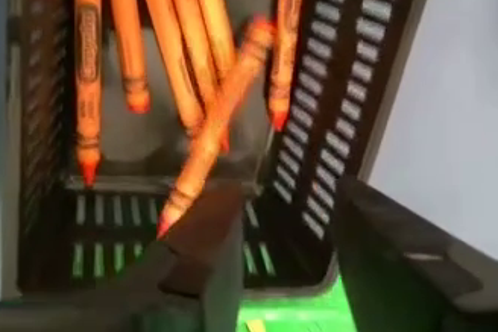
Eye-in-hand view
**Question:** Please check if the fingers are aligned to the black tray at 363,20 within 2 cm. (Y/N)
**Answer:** N

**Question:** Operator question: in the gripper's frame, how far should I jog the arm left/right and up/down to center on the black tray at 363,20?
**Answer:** right: 1.1 in and up: 1.2 in

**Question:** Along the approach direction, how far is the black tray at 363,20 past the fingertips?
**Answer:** around 2.7 in

